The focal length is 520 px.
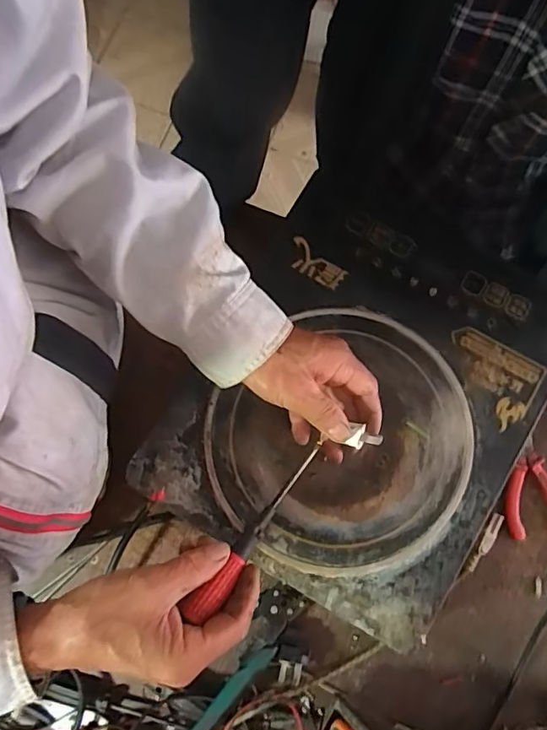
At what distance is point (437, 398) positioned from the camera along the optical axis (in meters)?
0.49

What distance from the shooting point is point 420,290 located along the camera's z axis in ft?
1.72

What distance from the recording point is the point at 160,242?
36.8 centimetres

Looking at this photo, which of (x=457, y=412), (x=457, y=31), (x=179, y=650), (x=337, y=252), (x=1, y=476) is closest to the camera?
(x=179, y=650)

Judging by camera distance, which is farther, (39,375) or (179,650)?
(39,375)

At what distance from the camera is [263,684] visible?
489 millimetres

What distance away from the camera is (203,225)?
1.226 ft

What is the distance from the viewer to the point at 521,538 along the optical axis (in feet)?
1.68

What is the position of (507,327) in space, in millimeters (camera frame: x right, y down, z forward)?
(231, -36, 507)

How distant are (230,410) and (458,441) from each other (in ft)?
0.72

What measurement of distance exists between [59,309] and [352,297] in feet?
0.89

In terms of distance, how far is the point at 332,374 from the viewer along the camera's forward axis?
0.40 m

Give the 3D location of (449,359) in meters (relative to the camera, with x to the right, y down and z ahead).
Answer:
(0.172, -0.004, 0.500)

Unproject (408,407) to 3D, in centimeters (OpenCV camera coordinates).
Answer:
(12.9, 4.1, 48.6)

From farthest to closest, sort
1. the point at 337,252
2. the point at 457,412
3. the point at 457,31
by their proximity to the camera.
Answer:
the point at 337,252
the point at 457,412
the point at 457,31

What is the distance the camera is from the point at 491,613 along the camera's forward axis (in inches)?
19.80

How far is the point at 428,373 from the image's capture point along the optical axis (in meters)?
0.49

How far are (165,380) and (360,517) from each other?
10.43 inches

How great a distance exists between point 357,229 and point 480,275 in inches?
5.26

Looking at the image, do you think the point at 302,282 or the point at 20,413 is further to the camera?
the point at 302,282

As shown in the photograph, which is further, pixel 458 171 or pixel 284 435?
pixel 458 171

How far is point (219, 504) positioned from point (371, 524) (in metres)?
0.14

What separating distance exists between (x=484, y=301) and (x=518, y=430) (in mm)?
132
